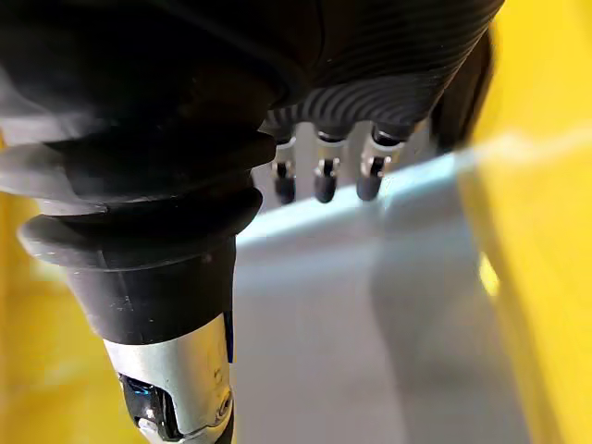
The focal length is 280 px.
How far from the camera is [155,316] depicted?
0.066 meters

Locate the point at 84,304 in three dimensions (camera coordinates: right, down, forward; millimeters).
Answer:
(-47, 17, 65)

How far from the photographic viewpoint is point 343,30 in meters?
0.061

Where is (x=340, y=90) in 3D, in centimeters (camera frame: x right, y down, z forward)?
(1.6, -4.2, 8.3)

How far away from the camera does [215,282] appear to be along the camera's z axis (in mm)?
70

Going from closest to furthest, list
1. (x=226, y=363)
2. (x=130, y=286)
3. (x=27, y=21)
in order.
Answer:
(x=27, y=21) < (x=130, y=286) < (x=226, y=363)

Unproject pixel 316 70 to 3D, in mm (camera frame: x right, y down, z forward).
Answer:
(7, -41, 70)

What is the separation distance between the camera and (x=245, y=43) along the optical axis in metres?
0.048

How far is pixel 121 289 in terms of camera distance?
60 mm

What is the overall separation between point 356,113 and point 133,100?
74 millimetres

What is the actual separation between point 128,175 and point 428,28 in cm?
7.5

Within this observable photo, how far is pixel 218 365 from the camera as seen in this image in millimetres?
82

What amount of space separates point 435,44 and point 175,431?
127 mm

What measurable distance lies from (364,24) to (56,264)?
3.20 inches

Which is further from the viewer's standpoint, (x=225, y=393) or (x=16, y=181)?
(x=225, y=393)

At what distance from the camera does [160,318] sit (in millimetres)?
66

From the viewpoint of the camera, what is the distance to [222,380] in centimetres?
8.6

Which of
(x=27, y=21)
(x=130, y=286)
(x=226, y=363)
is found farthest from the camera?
(x=226, y=363)

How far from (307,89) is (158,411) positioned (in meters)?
0.093

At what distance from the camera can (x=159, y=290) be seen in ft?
0.207

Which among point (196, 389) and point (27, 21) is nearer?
point (27, 21)

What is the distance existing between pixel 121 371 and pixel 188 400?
20 millimetres

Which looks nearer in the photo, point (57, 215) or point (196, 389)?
point (57, 215)
